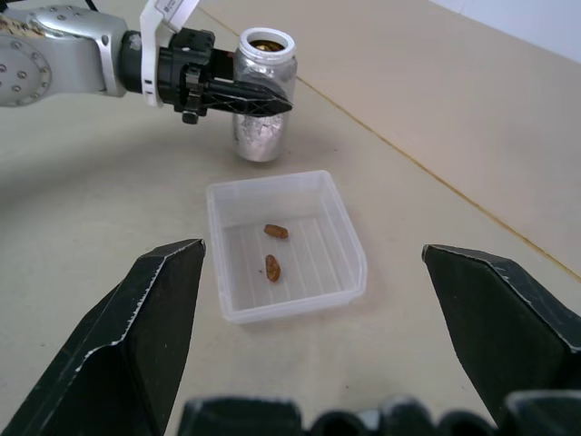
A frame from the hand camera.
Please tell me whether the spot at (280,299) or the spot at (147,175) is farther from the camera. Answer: the spot at (147,175)
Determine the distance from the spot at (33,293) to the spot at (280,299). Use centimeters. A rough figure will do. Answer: 18cm
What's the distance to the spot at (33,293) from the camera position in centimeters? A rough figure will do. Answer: 26cm
